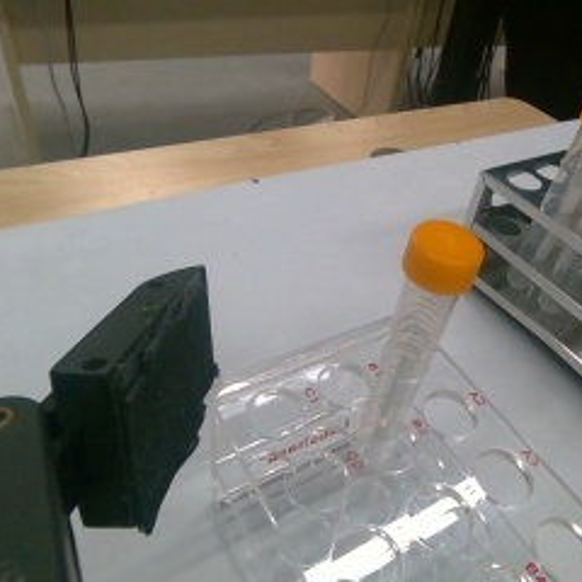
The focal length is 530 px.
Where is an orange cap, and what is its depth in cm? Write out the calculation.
Location: (444, 255)
Opposite edges: (407, 244), (476, 270)
Size in pixels = √((476 − 407)² + (270 − 244)²) = 74 px
Actual size ≈ 1.9 cm
Depth = focal length × actual size ÷ size in pixels = 530 × 1.9 ÷ 74 = 13.6 cm
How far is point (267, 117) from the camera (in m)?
2.04
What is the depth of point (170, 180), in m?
0.40
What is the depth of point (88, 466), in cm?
6.7
